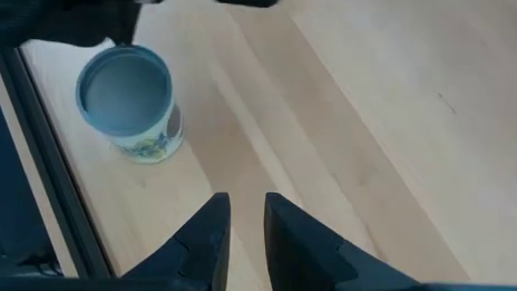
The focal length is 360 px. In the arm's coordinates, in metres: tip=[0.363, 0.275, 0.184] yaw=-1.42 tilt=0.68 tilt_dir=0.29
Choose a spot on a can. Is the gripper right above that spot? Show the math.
Can: at (124, 86)
Where the gripper would land: (252, 244)
Offset right in the image: about -0.079 m
Offset up in the image: about 0.094 m
Image right, in the arm's axes = (cos(yaw), sin(yaw)) = (cos(-1.42), sin(-1.42)) = (0.150, -0.989)
Image up, in the arm's axes = (-sin(yaw), cos(yaw)) = (0.989, 0.150)
Move = offset right * image right + offset up * image up = -0.079 * (0.150, -0.989) + 0.094 * (0.989, 0.150) = (0.081, 0.092) m
Target = tip + move = (0.363, 0.275) + (0.081, 0.092) = (0.444, 0.367) m
Distance to move = sqrt(0.081^2 + 0.092^2) = 0.123 m
Lined up (within 0.02 m)? 0.123 >= 0.02, so no
